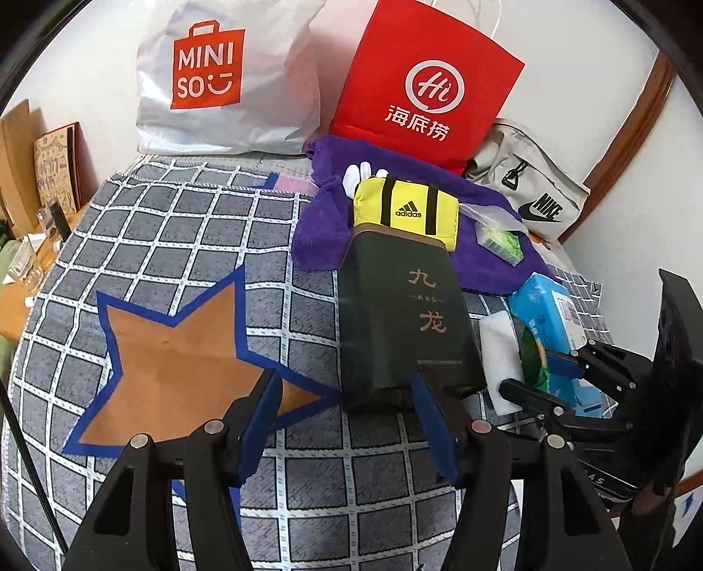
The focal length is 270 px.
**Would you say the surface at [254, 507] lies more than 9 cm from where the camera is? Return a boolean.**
True

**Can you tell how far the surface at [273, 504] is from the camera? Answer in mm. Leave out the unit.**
123

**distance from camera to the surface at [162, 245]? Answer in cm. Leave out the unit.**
19.2

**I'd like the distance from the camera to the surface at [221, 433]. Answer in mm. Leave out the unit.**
69

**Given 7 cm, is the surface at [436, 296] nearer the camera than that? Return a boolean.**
False

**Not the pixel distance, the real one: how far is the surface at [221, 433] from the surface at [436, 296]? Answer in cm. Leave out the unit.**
14.4

